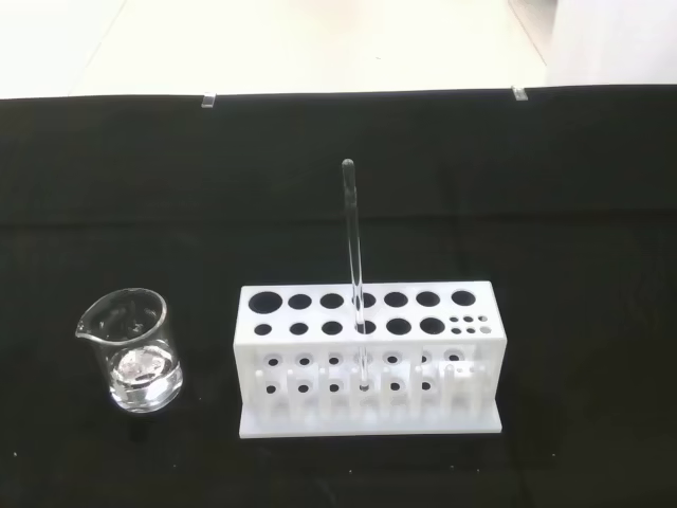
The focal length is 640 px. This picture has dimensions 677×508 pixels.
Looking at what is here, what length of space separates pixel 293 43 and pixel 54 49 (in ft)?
3.187

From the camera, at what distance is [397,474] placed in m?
0.541

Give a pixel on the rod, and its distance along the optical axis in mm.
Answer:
[355, 271], 513 mm

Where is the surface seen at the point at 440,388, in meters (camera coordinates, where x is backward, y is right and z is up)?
(-0.567, 0.087, -0.118)

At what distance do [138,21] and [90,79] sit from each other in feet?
1.894

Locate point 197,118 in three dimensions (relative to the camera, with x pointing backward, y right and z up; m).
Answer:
(-0.993, -0.221, 0.210)

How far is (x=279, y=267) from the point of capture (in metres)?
0.735

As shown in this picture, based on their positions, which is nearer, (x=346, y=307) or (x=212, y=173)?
(x=346, y=307)

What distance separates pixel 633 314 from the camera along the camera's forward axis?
67.4 cm

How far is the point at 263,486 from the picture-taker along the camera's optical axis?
1.753 ft

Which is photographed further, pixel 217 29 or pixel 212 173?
pixel 217 29

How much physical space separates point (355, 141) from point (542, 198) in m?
0.275

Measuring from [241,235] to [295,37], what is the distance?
7.474 feet

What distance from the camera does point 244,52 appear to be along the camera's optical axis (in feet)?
9.020

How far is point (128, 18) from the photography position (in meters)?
3.024

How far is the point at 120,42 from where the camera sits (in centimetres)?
282.4

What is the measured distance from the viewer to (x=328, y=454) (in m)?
0.555
